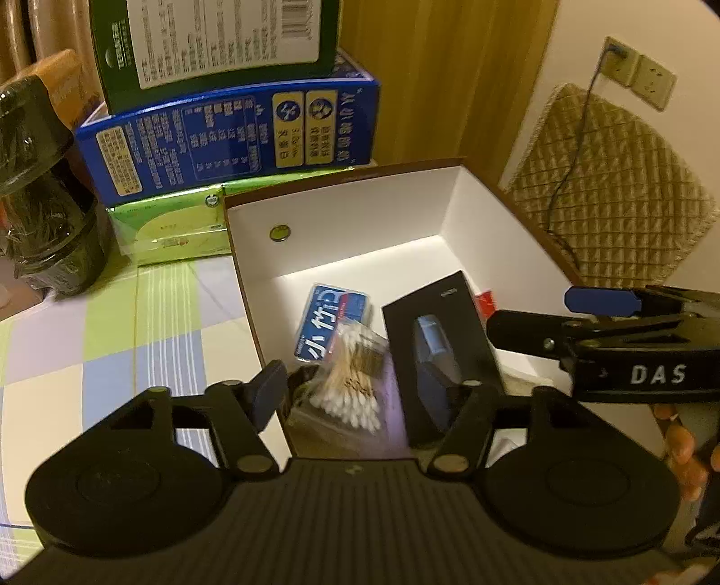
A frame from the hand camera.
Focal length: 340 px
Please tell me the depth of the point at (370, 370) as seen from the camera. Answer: 235 millimetres
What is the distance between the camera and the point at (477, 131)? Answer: 659 millimetres
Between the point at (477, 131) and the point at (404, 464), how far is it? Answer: 760 millimetres
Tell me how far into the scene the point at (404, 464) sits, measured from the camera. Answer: 61 millimetres
